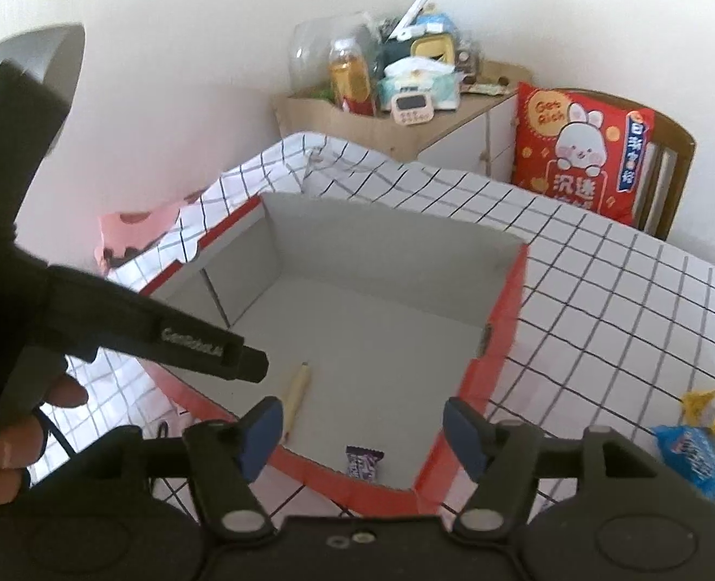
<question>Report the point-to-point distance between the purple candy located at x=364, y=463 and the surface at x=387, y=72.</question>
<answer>Looks like 75.1 centimeters.</answer>
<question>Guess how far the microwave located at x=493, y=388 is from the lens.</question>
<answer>I can't answer that: there isn't a microwave in the photo.</answer>
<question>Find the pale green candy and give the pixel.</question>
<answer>The camera can't see the pale green candy from here.</answer>
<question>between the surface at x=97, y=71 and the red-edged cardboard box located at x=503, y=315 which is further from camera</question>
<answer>The surface at x=97, y=71, I'd say.</answer>
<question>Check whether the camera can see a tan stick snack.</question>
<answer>Yes</answer>
